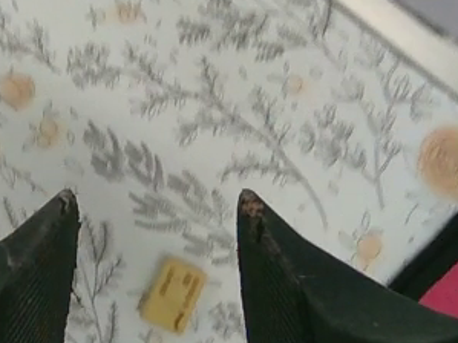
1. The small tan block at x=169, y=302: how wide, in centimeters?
Around 2.3 centimeters, I'd say.
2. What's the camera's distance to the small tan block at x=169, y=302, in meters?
0.290 meters, roughly.
